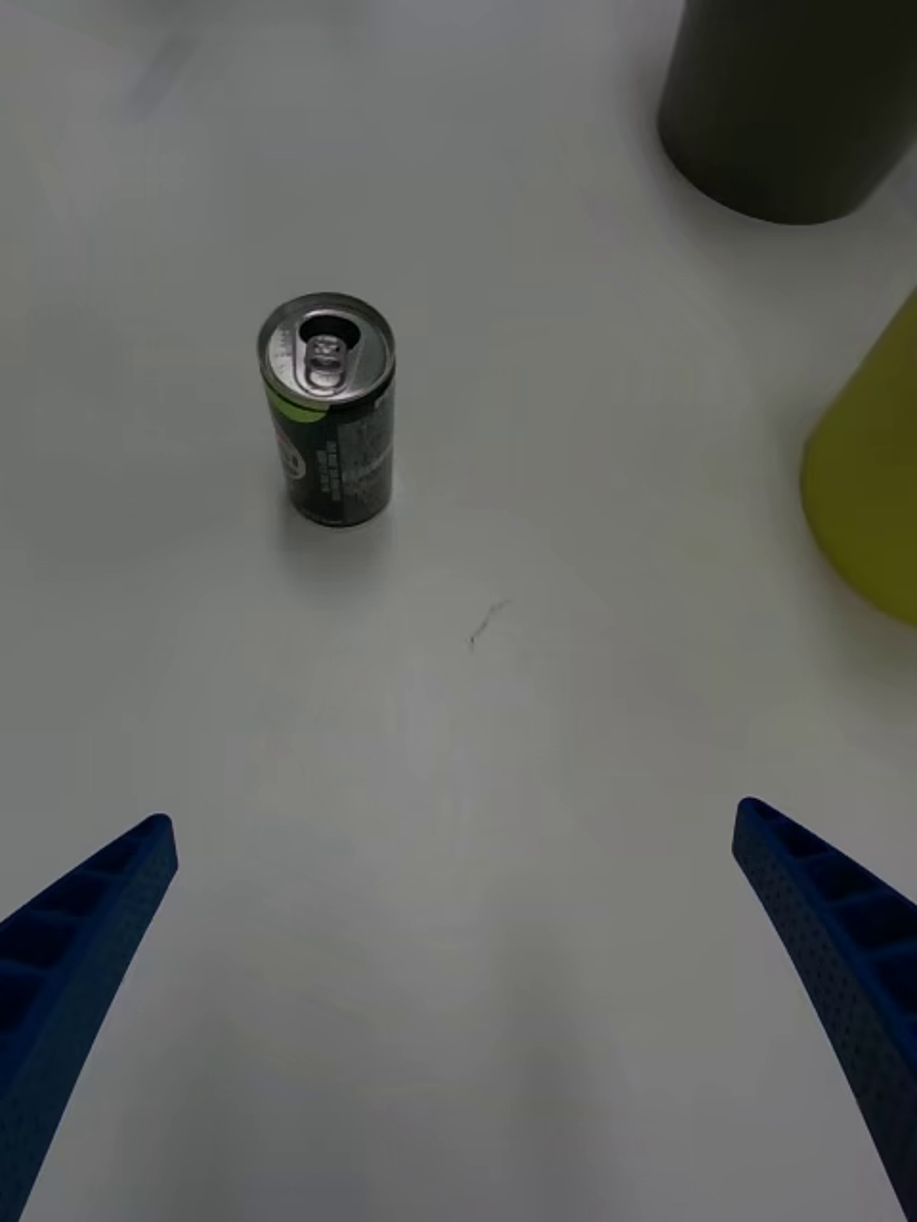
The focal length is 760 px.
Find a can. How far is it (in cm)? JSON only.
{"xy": [329, 379], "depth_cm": 27.0}
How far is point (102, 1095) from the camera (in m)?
0.257
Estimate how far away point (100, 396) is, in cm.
36.0
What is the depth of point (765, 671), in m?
0.360
